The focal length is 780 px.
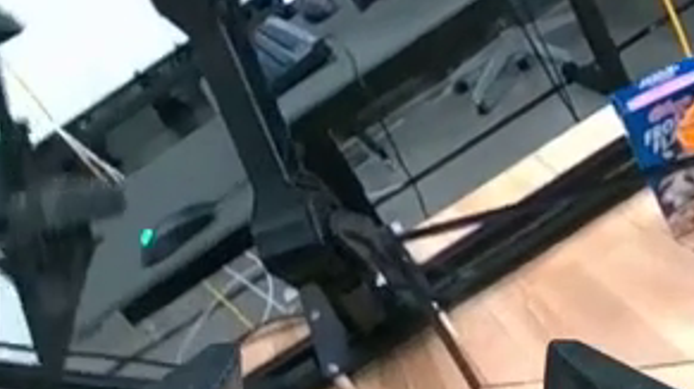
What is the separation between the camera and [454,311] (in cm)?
71.8

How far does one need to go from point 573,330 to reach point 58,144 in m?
2.954

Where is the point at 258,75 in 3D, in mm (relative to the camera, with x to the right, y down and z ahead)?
(-76, -102, 673)

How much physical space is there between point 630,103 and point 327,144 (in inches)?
20.14

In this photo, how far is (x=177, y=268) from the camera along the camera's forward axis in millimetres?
1036

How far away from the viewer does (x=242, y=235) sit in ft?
3.439

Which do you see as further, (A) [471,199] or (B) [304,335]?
(A) [471,199]

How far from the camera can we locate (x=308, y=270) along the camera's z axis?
0.677 m

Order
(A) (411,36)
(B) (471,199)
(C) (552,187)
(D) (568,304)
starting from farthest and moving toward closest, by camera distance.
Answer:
(A) (411,36) > (B) (471,199) > (C) (552,187) > (D) (568,304)

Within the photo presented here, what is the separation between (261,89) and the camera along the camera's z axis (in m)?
0.670

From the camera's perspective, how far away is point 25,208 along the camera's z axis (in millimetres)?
381

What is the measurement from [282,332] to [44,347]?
1.423ft

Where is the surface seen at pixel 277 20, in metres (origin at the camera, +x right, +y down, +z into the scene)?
(-0.123, -0.304, 1.379)

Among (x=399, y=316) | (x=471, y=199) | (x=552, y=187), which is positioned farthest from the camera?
(x=471, y=199)

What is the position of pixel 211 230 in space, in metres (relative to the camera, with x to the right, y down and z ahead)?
(-0.187, 0.050, 1.057)

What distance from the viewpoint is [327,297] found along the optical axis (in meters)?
0.717

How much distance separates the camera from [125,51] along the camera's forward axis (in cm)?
320.8

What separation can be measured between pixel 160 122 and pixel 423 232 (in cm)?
260.0

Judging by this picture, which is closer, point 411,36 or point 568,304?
point 568,304

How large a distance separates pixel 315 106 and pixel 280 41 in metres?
0.278

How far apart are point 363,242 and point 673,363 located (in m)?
0.273

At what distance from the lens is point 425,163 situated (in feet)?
10.696

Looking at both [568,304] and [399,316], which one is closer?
[568,304]
